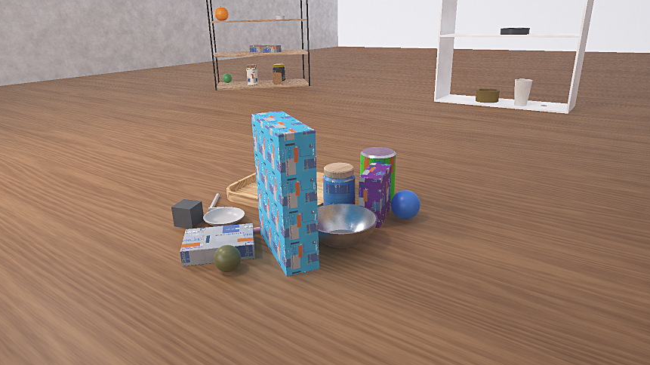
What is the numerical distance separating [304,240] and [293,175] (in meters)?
0.108

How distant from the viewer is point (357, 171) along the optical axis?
3.765 ft

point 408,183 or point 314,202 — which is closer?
point 314,202

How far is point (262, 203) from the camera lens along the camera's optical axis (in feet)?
2.528

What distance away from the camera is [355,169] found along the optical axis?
1.165 meters

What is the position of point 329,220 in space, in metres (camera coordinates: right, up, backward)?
(0.009, -0.071, -0.831)

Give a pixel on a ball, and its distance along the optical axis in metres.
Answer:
(405,204), 0.842 metres

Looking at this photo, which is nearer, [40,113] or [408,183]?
[408,183]

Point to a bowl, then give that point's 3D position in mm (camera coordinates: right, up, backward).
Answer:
[223, 216], at (-204, -69, -892)

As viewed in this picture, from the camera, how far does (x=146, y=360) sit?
1.717ft

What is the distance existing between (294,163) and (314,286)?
18.7cm

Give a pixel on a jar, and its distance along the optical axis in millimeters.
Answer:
(339,184), 841 millimeters

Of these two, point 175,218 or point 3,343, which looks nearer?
point 3,343

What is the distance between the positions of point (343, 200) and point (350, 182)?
37 millimetres

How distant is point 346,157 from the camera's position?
1259mm

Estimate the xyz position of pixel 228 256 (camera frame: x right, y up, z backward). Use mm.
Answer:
(-149, -113, -682)

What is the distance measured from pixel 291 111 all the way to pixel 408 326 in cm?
143.9

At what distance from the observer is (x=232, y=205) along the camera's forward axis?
3.135 ft

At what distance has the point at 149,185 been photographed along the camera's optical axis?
3.540 ft

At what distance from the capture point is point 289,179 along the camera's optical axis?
0.637 metres
